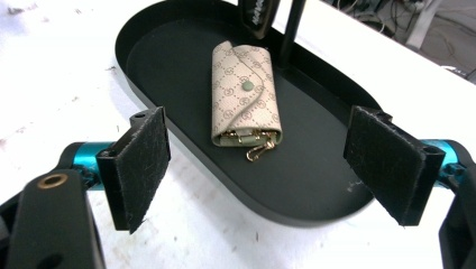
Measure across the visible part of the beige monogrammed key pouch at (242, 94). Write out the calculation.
Real size ≈ 5.8 cm
Opposite edges: (212, 94), (275, 94)
Size in the image = 275 - 212 = 63 px
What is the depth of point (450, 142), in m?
0.081
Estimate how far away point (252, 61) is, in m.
0.243
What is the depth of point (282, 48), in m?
0.261
